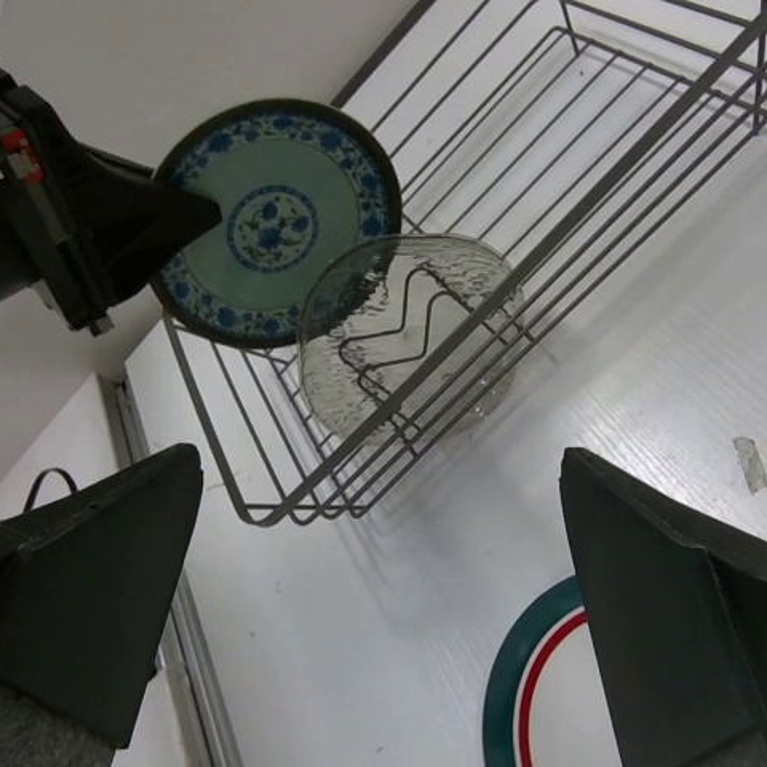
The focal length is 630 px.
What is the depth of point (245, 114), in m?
0.306
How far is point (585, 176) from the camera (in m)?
0.452
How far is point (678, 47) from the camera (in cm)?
44.7
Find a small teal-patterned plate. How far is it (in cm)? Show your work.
Location: (301, 179)
Edge pixels: (171, 312), (352, 120)
Span in pixels = sqrt((352 - 171)**2 + (312 - 120)**2) = 264 px
True span ~ 14.5 cm
Depth = focal length * true span / span in pixels = 630 * 14.5 / 264 = 34.6 cm
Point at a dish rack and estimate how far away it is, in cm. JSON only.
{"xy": [564, 123], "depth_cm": 48.3}
